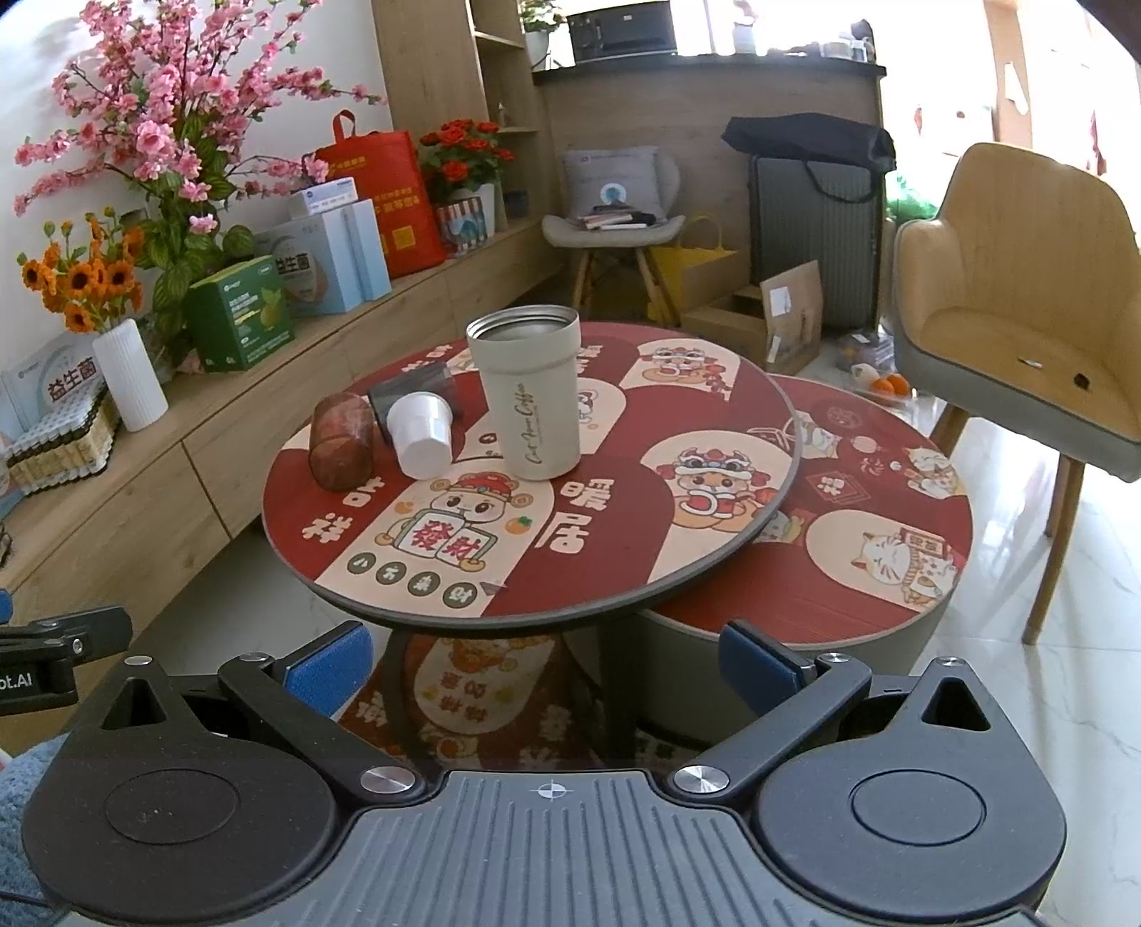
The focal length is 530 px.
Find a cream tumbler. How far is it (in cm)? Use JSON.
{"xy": [528, 393], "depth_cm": 41.0}
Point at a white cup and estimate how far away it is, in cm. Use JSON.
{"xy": [422, 436], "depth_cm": 46.5}
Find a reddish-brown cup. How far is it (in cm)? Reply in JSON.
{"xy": [340, 443], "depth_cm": 47.1}
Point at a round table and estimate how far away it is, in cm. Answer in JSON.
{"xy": [642, 571], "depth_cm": 36.5}
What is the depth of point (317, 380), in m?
1.022
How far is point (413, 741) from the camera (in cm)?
72.9
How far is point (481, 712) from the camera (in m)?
0.762
